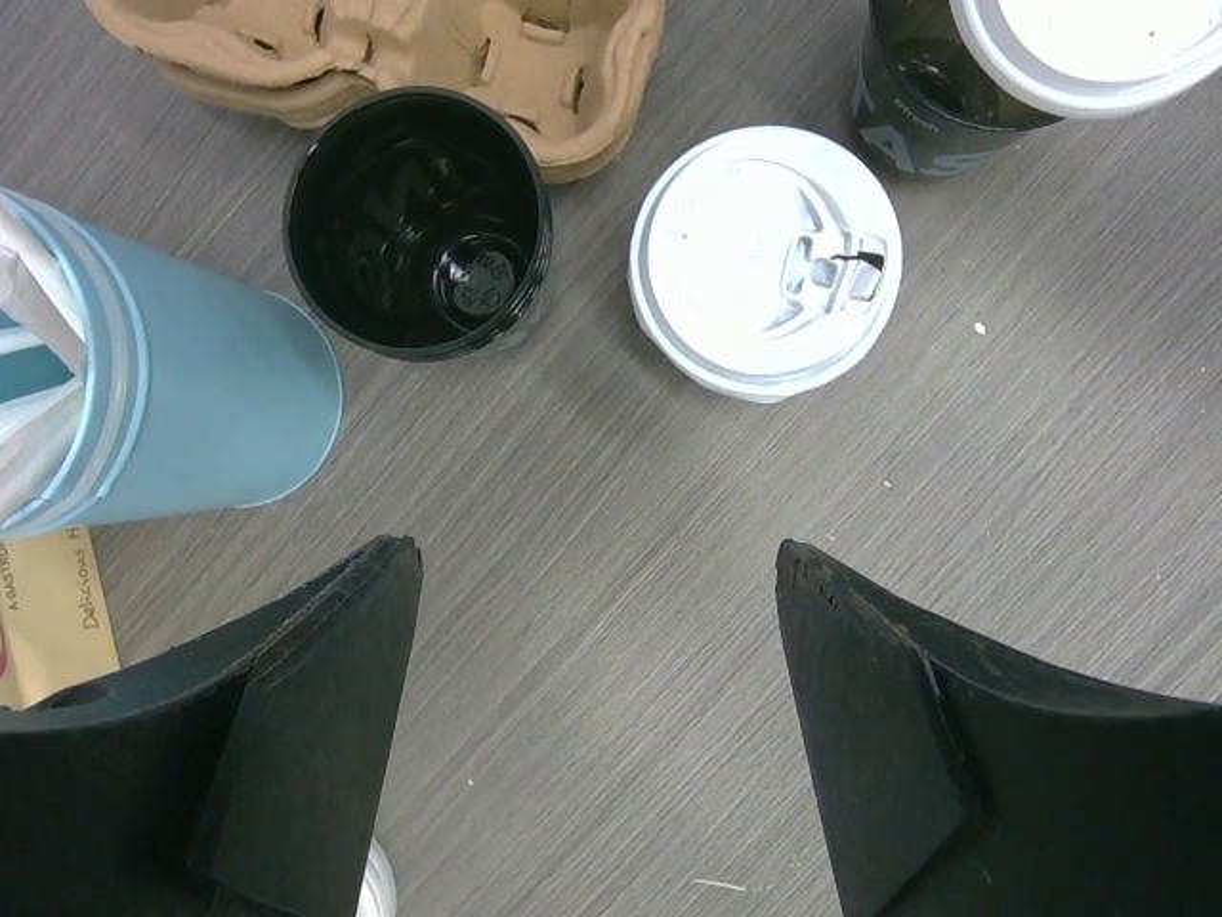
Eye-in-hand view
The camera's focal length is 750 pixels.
Estimate the lidless black cup at 419,224's real width, not how big it looks in the image. Give it in m. A rough figure will do. -> 0.09
How far away from the viewer does the light-blue cup at 172,381 sit, in m? A rough figure will do. -> 0.23
